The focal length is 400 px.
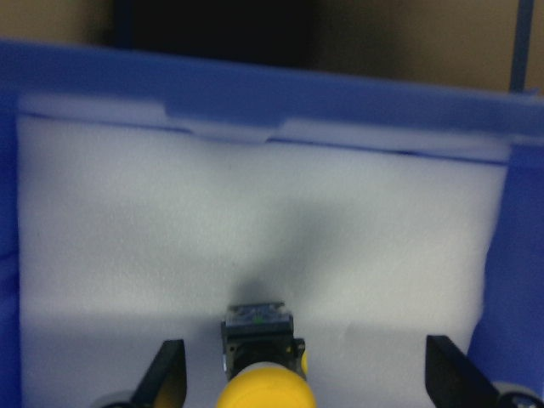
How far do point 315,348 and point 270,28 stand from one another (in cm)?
19.2

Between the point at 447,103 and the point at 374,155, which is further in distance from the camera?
the point at 374,155

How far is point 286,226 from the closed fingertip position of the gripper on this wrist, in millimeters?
81

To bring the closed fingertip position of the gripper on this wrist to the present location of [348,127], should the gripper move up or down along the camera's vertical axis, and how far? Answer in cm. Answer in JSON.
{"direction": "up", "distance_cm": 7.9}

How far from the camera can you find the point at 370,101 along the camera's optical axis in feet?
0.34

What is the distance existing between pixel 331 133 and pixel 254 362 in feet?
0.38

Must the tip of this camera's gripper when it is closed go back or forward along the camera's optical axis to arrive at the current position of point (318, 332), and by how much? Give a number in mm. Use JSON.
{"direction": "forward", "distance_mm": 78}

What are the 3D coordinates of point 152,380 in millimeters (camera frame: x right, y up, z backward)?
(-36, -52, -117)

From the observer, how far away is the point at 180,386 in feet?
0.45

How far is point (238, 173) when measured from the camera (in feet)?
0.73

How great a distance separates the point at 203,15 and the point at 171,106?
152mm

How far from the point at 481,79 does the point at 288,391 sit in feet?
0.70

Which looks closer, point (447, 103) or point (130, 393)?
point (447, 103)

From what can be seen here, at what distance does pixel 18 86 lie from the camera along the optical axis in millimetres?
97

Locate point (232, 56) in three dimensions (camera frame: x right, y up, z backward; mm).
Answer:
(-24, 86, -231)

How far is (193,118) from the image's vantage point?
0.10 meters

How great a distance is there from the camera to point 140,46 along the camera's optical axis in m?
0.23

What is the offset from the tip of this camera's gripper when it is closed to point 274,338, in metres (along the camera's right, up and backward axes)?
(-0.012, -0.010, -0.038)

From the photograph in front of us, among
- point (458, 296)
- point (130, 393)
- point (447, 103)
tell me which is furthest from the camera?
point (458, 296)

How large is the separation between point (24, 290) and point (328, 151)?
18.7 centimetres

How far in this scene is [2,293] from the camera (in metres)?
0.21

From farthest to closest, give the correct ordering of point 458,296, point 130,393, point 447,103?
1. point 458,296
2. point 130,393
3. point 447,103

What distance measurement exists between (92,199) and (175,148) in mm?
54

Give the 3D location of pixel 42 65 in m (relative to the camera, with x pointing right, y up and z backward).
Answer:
(-0.057, 0.034, -0.096)

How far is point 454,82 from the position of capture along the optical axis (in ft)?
0.80

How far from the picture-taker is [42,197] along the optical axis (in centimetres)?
21.4
